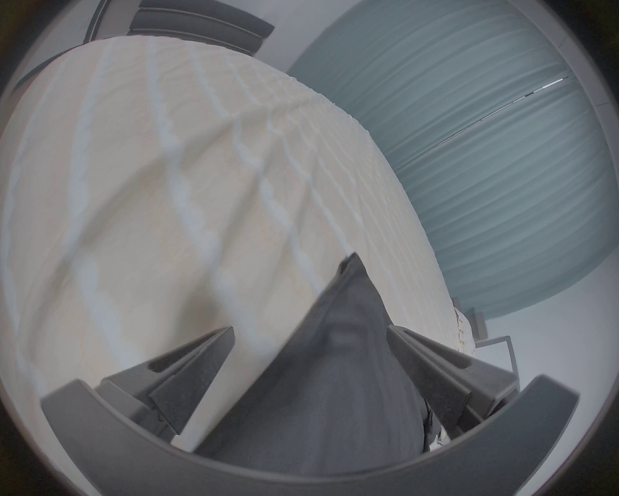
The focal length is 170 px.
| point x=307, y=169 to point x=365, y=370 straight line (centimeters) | 26 |
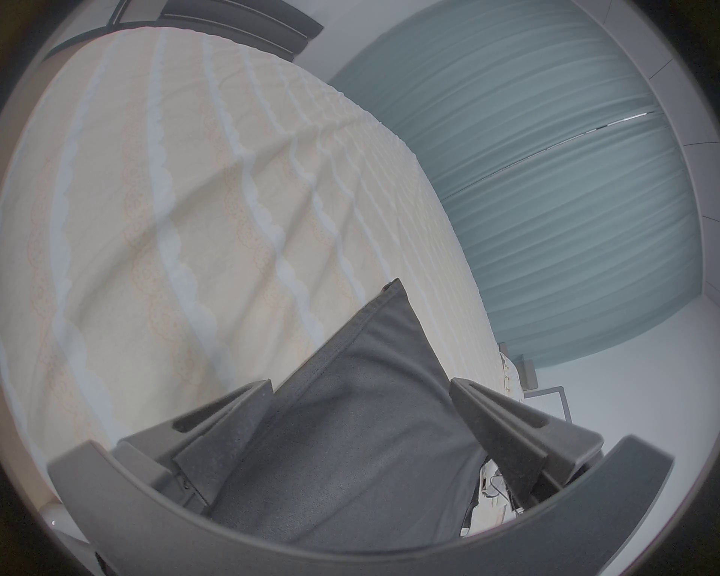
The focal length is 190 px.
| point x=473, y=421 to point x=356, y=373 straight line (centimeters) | 12 |
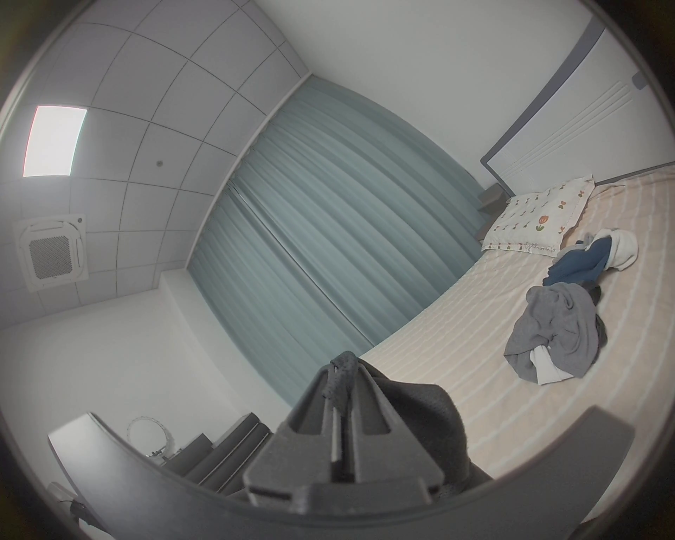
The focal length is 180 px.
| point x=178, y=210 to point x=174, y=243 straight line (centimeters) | 57 |
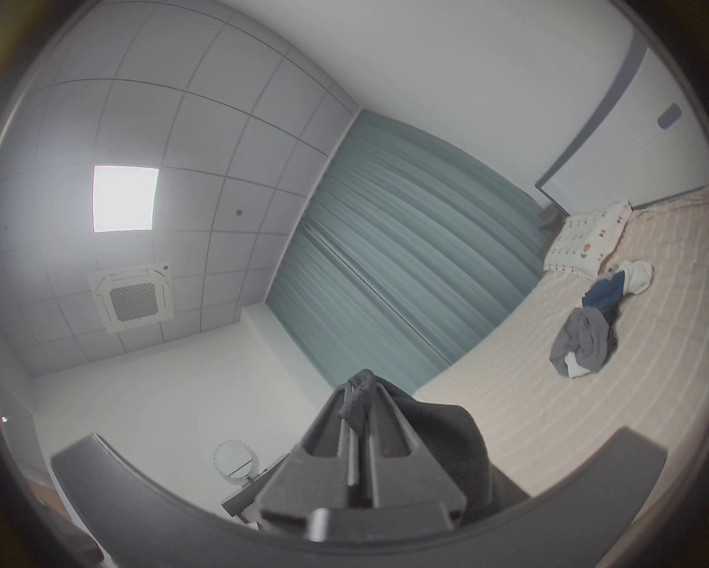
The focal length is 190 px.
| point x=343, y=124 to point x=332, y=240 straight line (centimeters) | 146 |
